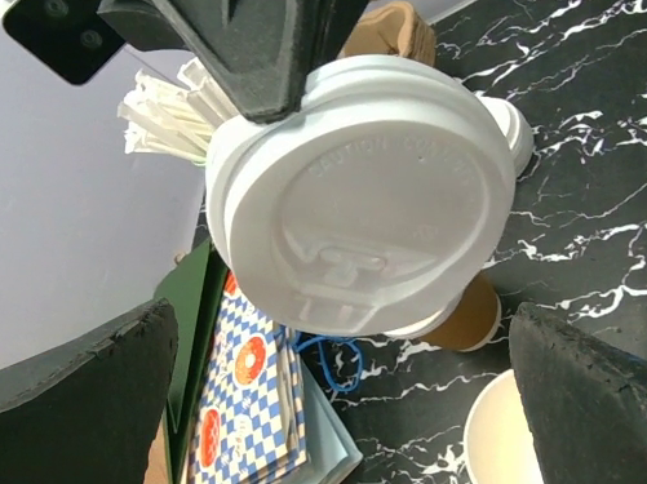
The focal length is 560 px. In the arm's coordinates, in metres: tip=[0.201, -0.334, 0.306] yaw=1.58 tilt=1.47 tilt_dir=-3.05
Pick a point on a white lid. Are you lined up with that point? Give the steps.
White lid: at (359, 192)
Going straight down, the gripper lands at: (637, 472)
Offset right in the picture ≈ 0.017 m (as if seen from straight overhead; perspective puts the point's pixel left of the landing spot)
Offset up in the picture ≈ 0.022 m
Picture right, in the arm's axes = (cos(yaw), sin(yaw)) = (cos(1.58), sin(1.58)) = (-0.009, 1.000)
Picture up, in the arm's axes = (-sin(yaw), cos(yaw)) = (-1.000, -0.009)
Move = offset right × picture right + offset up × picture up = 0.017 × (-0.009, 1.000) + 0.022 × (-1.000, -0.009) = (-0.022, 0.017) m
Target = tip + move = (0.201, -0.334) + (-0.022, 0.017) = (0.179, -0.317) m
Distance to move = √((-0.022)² + 0.017²) = 0.028 m
Lined up (within 0.02 m)? 0.028 ≥ 0.02, so no
